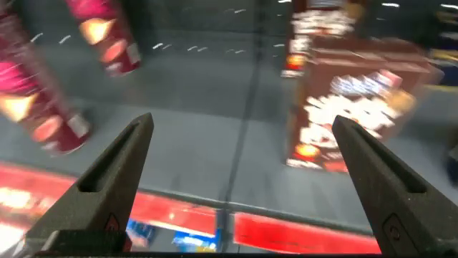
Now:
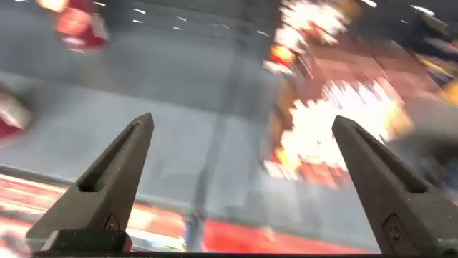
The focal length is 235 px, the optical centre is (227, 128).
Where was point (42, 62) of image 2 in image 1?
[89, 87]
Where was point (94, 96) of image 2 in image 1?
[132, 112]
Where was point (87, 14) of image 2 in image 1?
[124, 44]
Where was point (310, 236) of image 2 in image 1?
[335, 225]
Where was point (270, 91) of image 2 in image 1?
[289, 96]
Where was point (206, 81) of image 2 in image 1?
[228, 91]
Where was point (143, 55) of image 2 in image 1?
[172, 74]
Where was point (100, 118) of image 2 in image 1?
hidden
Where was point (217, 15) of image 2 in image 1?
[234, 33]
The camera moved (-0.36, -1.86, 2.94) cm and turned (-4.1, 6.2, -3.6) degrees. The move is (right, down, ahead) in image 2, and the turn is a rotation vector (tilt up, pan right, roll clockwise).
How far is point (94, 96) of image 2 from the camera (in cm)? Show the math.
In image 1: (132, 112)
Lens distortion: small
Without the rotation = (132, 112) rotated by (4.1, -6.2, 3.6) degrees = (102, 87)
Parallax in y = 87 - 96 = -9 px, too small to triangulate
Depth by eye ≈ 32.8 cm
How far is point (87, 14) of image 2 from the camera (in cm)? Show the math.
In image 1: (124, 44)
Lens distortion: small
Without the rotation = (124, 44) rotated by (4.1, -6.2, 3.6) degrees = (95, 11)
Parallax in x = 95 - 87 = 8 px, too small to triangulate
Depth by eye ≈ 35.5 cm
